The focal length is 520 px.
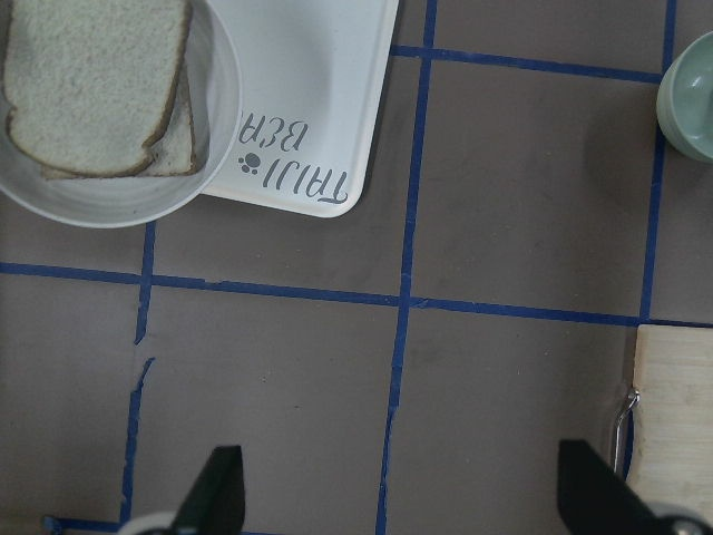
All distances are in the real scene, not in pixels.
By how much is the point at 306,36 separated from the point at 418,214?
7.78 inches

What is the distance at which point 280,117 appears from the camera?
0.487 meters

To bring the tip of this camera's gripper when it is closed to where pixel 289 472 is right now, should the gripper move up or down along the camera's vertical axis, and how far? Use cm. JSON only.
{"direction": "down", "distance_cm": 13.8}

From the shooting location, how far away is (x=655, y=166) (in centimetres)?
50.3

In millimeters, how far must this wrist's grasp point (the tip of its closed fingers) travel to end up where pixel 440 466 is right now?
373

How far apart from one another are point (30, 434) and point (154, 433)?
0.377ft

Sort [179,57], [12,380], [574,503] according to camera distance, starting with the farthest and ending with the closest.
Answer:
[12,380]
[179,57]
[574,503]

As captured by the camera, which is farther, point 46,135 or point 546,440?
point 546,440

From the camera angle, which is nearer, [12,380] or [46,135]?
[46,135]

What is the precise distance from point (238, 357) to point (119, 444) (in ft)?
0.451

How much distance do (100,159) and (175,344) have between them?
186mm

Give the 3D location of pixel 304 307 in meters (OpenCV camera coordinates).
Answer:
(-0.051, 0.038, 0.493)

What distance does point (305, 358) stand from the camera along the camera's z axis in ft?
1.620

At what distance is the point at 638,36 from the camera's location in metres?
0.499

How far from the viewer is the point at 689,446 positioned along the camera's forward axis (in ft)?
1.622

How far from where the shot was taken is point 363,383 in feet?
1.630

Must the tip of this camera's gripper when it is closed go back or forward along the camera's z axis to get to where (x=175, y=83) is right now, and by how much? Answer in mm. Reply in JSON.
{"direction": "forward", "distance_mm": 214}

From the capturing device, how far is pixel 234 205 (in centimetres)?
48.8

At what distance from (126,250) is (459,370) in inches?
13.17

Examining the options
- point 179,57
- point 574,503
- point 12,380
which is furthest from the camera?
point 12,380

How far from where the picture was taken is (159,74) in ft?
1.210

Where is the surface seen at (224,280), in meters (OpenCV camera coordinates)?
(-0.126, 0.012, 0.488)

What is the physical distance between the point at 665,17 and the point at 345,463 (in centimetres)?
53.1

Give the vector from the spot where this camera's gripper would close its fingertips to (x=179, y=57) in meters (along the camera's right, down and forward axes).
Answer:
(-0.140, -0.208, 0.210)

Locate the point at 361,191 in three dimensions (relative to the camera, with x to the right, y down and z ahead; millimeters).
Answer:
(3, -73, 492)

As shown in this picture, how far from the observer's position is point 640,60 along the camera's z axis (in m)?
0.500
